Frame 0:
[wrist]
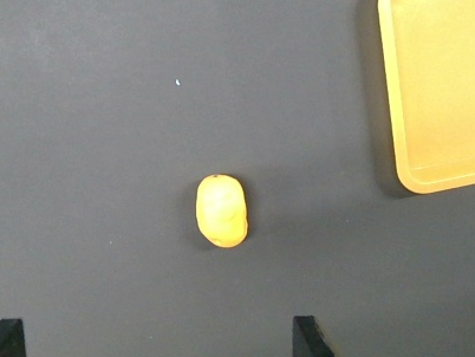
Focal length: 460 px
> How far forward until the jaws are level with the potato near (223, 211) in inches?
In the pointing direction, the distance still to close between the jaws and the potato near (223, 211) is 14.2 in.
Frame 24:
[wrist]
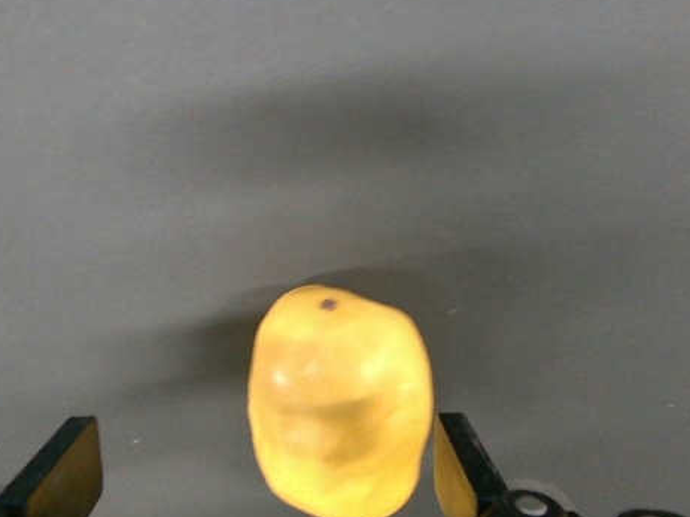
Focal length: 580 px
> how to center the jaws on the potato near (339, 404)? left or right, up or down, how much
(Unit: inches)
The in-plane displacement between the gripper axis and the potato near (339, 404) amounts to 0.8 in right and 0.6 in up.
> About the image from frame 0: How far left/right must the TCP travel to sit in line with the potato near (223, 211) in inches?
Centering the tool tip on the potato near (223, 211) calls for a sideways translation of 1.9 in right.
